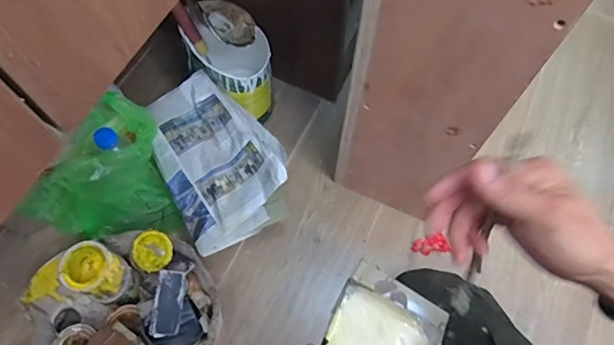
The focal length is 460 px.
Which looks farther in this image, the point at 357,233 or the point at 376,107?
the point at 357,233

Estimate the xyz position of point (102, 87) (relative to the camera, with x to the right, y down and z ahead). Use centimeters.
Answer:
(-12.8, -5.3, 28.9)

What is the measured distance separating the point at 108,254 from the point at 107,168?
0.12 m

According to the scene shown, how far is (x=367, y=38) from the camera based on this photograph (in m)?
0.50

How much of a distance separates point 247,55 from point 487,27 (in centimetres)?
45.1

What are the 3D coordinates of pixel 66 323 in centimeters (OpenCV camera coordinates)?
(-38.9, 24.5, 75.6)

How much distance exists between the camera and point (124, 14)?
0.28 m

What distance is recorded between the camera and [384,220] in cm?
85.9

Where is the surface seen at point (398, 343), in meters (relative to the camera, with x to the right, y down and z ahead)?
(0.065, 0.121, 0.332)

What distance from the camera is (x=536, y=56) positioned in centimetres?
43.1

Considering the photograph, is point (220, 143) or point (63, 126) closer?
point (63, 126)

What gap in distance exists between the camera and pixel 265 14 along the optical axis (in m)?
0.80

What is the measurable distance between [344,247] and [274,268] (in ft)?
0.42

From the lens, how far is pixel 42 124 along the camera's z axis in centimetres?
25.3

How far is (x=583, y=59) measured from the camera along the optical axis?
947mm

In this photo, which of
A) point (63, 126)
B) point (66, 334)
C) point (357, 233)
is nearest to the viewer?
point (63, 126)

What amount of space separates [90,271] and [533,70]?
65.6 centimetres

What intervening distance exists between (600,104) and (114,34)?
947mm

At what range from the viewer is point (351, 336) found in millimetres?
334

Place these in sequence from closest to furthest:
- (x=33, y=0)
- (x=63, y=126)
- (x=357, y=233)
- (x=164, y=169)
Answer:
(x=33, y=0) → (x=63, y=126) → (x=164, y=169) → (x=357, y=233)

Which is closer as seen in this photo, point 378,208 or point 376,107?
point 376,107

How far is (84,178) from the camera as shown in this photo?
62.5 cm

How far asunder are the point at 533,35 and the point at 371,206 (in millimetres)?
494
